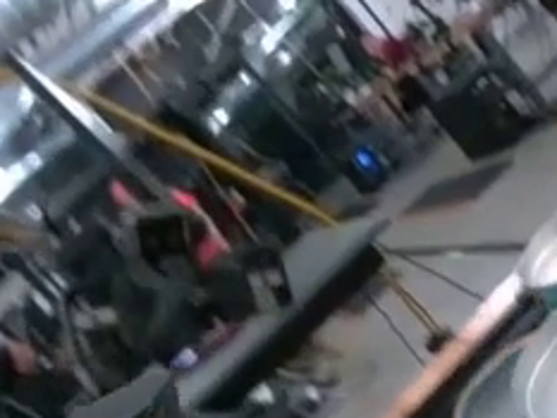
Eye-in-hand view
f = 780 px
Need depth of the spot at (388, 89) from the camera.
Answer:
~17.5 ft.
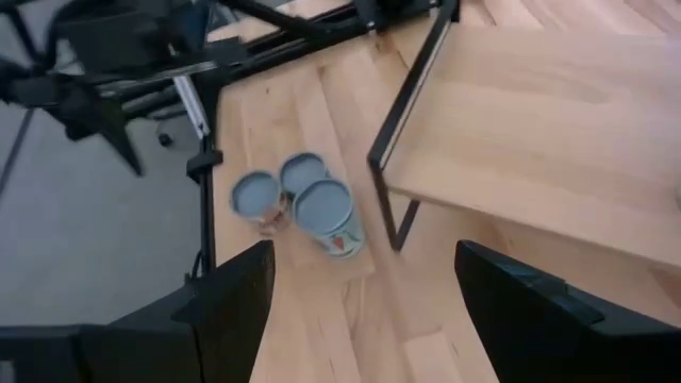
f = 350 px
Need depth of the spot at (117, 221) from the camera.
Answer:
~5.3 ft.
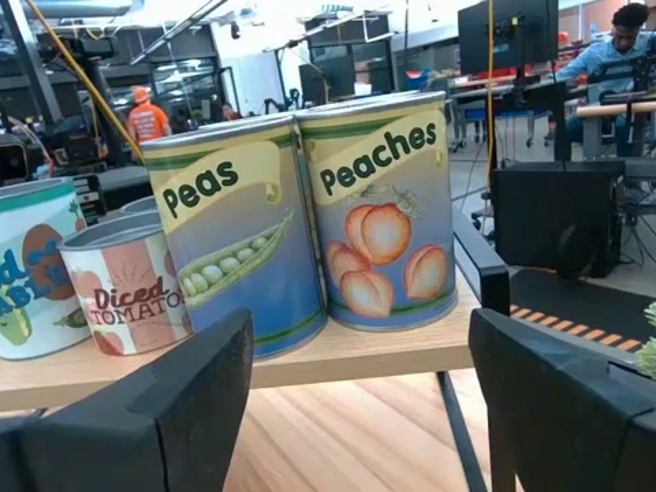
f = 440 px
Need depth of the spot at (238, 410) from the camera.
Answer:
~0.3 ft.
